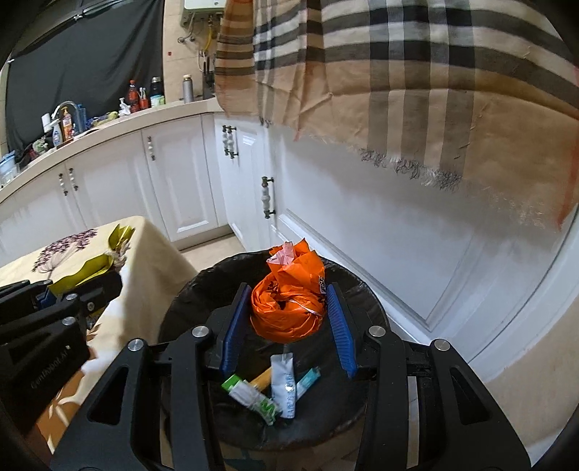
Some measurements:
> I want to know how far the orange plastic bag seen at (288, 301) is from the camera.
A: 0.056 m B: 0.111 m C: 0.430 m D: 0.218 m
B
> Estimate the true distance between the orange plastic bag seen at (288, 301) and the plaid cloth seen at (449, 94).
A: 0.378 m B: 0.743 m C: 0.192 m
C
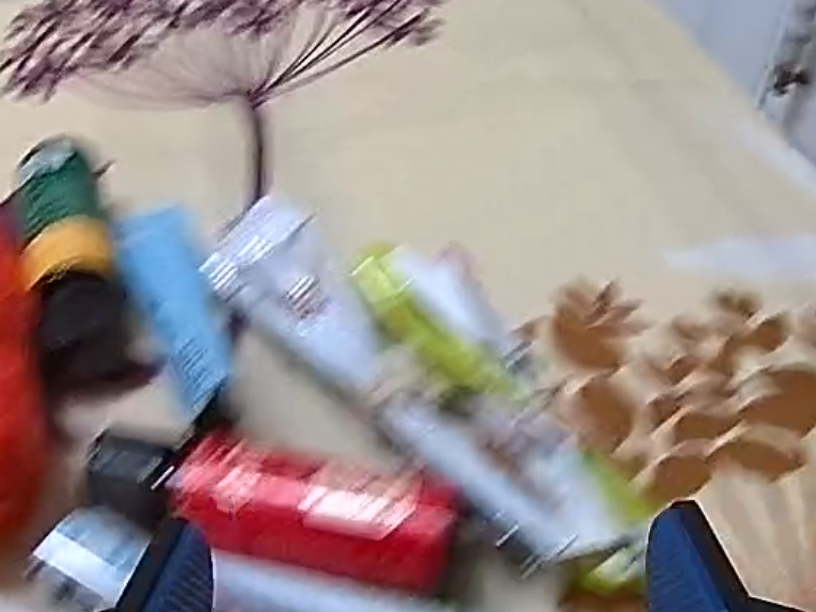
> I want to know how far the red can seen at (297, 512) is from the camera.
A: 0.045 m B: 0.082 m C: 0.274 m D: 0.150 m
D
